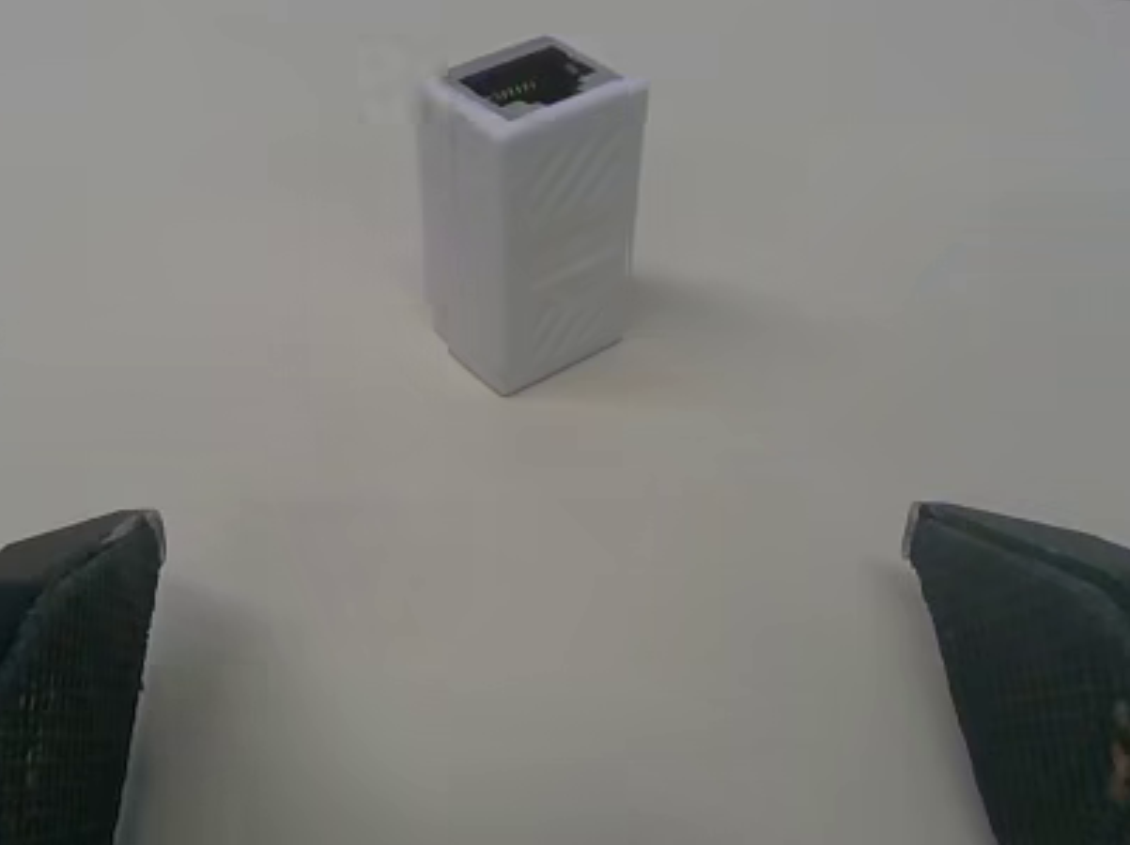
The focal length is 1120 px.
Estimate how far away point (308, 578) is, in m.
0.111
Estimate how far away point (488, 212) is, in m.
0.115
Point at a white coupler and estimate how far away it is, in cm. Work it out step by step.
Position in the image: (531, 215)
Edge pixels: (531, 40), (531, 384)
Apparent size = 384 - 40 = 344 px
Real size ~ 3.8 cm
Depth = focal length * real size / apparent size = 1120 * 3.8 / 344 = 12.4 cm
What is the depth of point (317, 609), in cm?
10.8
